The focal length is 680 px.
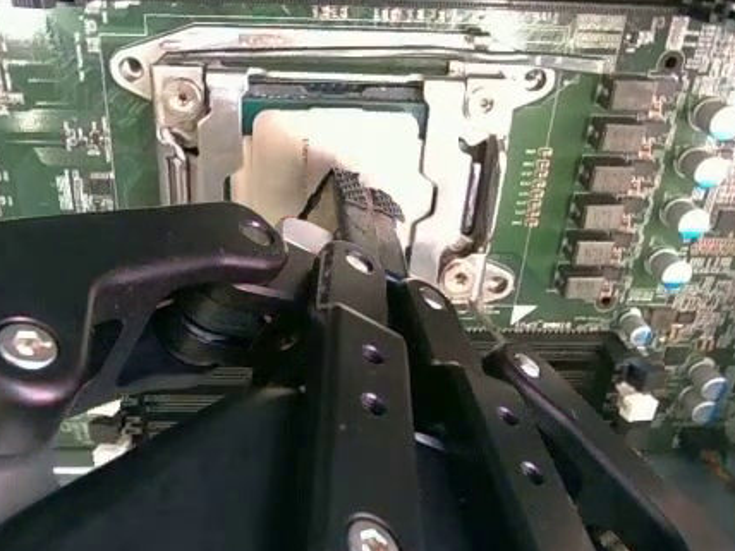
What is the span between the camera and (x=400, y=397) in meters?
0.09

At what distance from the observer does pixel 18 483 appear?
64mm

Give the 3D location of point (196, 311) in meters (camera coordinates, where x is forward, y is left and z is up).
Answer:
(0.103, 0.026, -0.006)

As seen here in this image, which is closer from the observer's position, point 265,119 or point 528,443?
point 528,443

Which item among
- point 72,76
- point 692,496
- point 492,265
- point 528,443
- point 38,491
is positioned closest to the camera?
point 38,491

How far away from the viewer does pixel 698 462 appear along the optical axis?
0.23 metres

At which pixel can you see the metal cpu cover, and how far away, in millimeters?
[208, 127], 153 millimeters

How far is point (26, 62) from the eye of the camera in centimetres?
14.8

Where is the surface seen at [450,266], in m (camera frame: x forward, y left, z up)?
(0.179, -0.021, 0.002)

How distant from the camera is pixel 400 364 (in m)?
0.10

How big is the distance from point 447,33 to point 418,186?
0.04 metres

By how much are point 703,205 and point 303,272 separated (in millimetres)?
120

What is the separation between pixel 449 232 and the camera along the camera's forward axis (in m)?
0.17

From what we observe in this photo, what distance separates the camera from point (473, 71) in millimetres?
158

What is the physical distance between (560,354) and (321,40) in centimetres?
11.1

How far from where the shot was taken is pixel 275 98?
153mm

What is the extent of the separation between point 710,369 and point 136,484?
18.8 centimetres

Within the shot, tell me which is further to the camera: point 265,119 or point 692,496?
point 692,496
